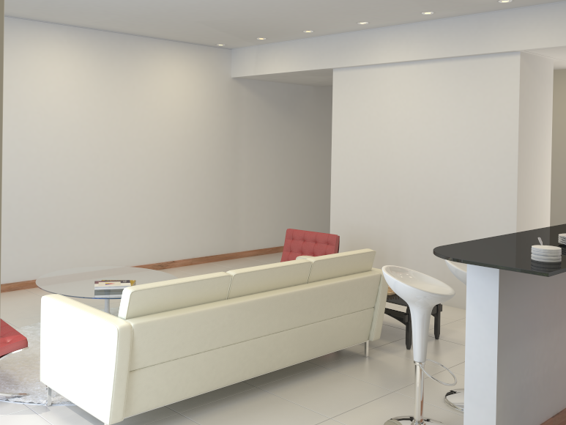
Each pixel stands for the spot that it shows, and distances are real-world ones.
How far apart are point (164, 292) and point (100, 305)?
3356 millimetres

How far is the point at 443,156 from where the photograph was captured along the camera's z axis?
289 inches

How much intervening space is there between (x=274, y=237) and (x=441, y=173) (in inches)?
152

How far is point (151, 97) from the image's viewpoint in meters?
8.66

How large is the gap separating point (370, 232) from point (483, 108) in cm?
208

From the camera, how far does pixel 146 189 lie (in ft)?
28.7

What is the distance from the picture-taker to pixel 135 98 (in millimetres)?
8479

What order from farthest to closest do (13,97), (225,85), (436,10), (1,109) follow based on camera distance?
(225,85) > (13,97) > (436,10) > (1,109)

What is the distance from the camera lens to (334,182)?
334 inches

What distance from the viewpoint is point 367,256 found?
5.35 m

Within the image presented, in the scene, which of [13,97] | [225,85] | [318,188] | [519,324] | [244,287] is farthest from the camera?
[318,188]

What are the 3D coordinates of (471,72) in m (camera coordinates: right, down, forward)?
(2.04, -1.51, 7.02)

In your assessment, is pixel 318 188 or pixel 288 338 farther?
pixel 318 188

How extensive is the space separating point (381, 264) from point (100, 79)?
4.23 metres

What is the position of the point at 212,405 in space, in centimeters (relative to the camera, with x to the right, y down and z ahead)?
(-48, 130, 451)

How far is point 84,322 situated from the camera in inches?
155

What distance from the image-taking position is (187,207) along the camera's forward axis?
9.28m

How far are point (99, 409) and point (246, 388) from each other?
1.28 meters

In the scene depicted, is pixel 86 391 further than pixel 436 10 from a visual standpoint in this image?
No

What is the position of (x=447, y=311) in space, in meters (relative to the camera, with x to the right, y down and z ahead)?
(1.76, 1.06, 7.19)

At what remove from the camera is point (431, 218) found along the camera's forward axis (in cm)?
750

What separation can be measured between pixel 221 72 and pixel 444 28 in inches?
142

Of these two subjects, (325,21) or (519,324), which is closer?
(519,324)
